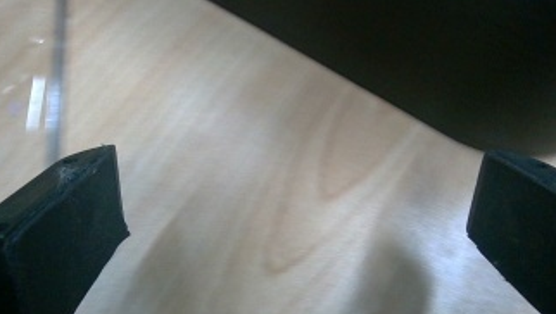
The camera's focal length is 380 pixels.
Q1. Tell me the distance from the viewpoint to the tray wall @ (413,21). Round it. Say it as you would aloud.
A1. Ten centimetres

Q2. Tell me how far into the scene the surface at (228,164) sits, measured from the camera. Round it. Say it as you would aloud.
A2. Twelve centimetres

Q3. What distance is the surface at (126,149) from the camera at? Round it. Say it as you would aloud.
A3. Twelve centimetres

Q4. For the surface at (185,311) and the surface at (128,107), whose distance to the camera is larger?
A4. The surface at (128,107)

Q5. The surface at (49,99) — depth? Round it. Say it as you would aloud.
A5. Thirteen centimetres

Q6. What depth would a depth sensor at the camera report for the surface at (372,57)? Round it. Say it as you would aloud.
A6. Twelve centimetres

Q7. What is the Euclidean distance between the tray wall @ (413,21) and the surface at (49,99)? Round it. Say it as you would aloud.
A7. Twelve centimetres

